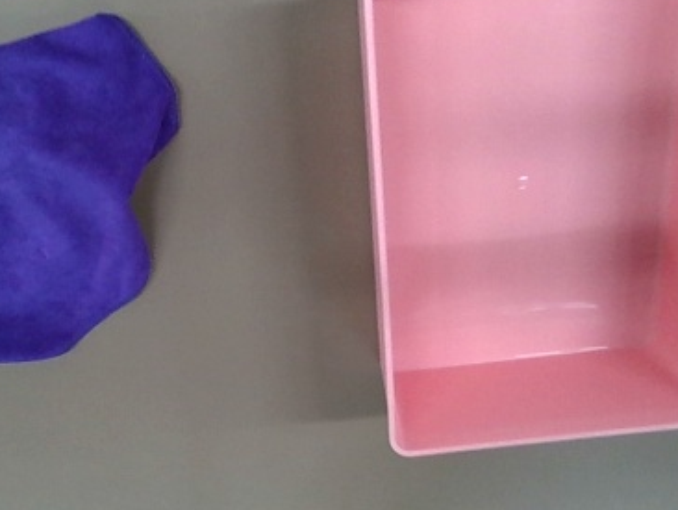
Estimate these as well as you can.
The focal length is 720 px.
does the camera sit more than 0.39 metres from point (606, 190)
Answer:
Yes
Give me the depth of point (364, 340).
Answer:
About 0.581 metres
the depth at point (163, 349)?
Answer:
About 0.568 metres
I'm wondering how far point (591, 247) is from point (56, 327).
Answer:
About 0.417 metres
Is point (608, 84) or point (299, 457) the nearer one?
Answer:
Point (608, 84)
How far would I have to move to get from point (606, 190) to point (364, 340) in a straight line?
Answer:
About 0.213 metres
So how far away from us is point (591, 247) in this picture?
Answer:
About 0.568 metres
